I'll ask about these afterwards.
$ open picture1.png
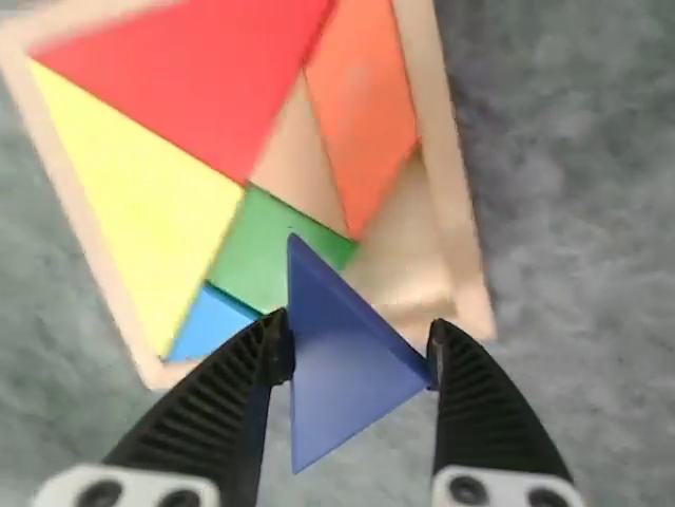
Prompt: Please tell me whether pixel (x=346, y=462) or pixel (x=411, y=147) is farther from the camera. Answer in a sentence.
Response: In terms of distance to the camera, between pixel (x=346, y=462) and pixel (x=411, y=147) the larger belongs to pixel (x=346, y=462).

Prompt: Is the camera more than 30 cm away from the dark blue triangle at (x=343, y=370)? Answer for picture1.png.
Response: no

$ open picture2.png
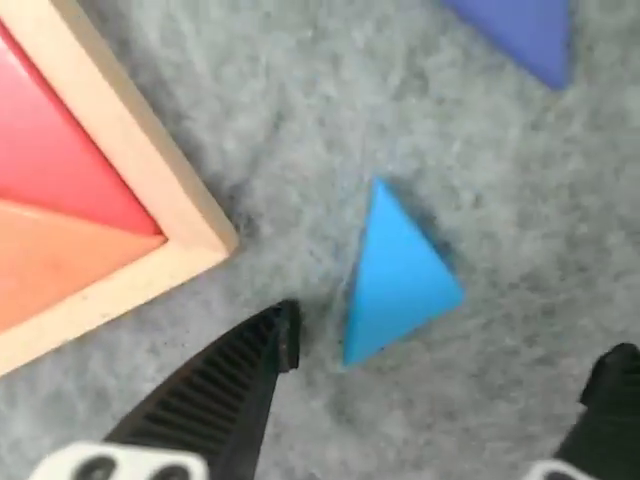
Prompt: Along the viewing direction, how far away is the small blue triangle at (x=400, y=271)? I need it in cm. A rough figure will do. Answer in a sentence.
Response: The small blue triangle at (x=400, y=271) appears at a camera distance of 10 cm.

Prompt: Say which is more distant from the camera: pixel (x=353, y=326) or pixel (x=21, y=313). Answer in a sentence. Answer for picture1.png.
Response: Out of pixel (x=353, y=326) and pixel (x=21, y=313), the one further from the camera is pixel (x=21, y=313).

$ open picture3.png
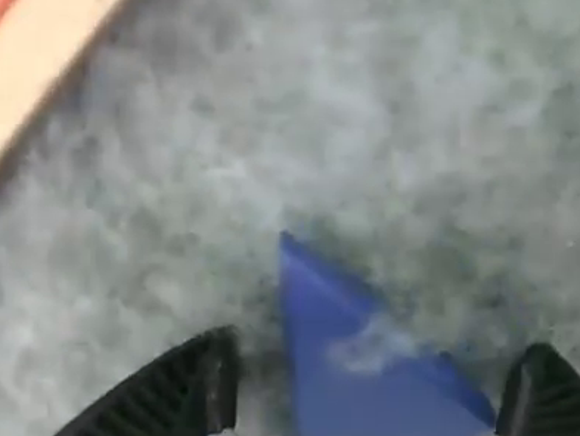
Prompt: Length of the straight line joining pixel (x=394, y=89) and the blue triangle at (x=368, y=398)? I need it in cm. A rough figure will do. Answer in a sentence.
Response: A straight line from pixel (x=394, y=89) to the blue triangle at (x=368, y=398) would be 5 cm long.

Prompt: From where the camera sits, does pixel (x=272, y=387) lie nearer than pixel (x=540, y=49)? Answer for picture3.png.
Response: no

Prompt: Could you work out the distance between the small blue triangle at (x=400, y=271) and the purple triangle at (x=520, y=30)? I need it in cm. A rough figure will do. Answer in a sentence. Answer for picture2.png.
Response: The segment joining the small blue triangle at (x=400, y=271) and the purple triangle at (x=520, y=30) has a length of 5 cm.

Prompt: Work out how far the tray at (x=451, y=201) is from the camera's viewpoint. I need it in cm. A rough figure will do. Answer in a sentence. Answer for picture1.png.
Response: The camera's distance to the tray at (x=451, y=201) comes out to 13 cm.

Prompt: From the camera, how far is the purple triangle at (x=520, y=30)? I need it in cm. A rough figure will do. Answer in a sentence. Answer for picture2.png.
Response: The depth of the purple triangle at (x=520, y=30) is 8 cm.

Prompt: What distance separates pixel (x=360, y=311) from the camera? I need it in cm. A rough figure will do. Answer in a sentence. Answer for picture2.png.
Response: The estimated depth of pixel (x=360, y=311) from the camera is 10 cm.

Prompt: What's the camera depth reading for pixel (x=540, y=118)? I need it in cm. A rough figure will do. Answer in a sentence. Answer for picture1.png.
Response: The camera's distance to pixel (x=540, y=118) comes out to 13 cm.

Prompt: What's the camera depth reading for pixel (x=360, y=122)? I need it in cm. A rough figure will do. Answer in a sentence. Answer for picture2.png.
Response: Pixel (x=360, y=122) appears at a camera distance of 9 cm.

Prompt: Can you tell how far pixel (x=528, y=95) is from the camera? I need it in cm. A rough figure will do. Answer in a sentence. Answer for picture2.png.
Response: Pixel (x=528, y=95) sits 9 cm from the camera.

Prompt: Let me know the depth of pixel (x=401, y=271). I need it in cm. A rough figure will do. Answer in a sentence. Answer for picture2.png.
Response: Pixel (x=401, y=271) lies at roughly 10 cm from the camera.

